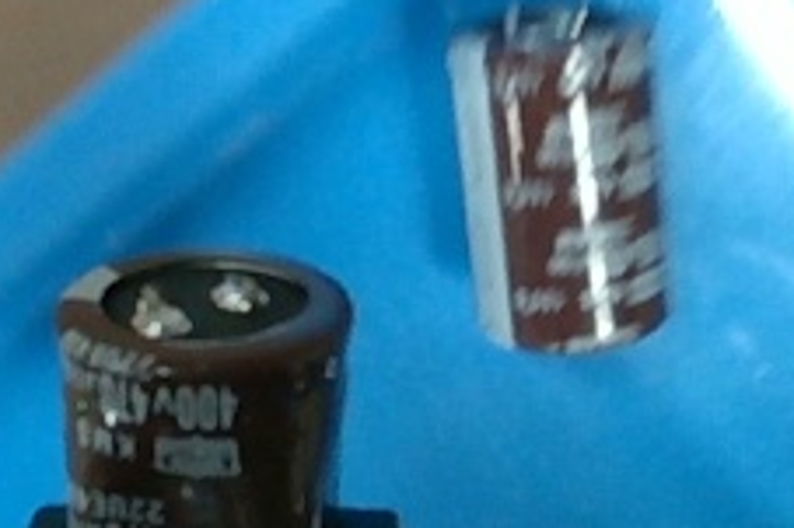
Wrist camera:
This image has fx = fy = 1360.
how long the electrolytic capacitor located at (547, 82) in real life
0.049 m
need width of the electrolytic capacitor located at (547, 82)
0.027 m
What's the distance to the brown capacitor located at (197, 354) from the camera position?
0.126 m
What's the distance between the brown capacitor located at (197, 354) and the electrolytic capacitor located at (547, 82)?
0.077 m
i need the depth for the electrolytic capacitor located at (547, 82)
0.183 m
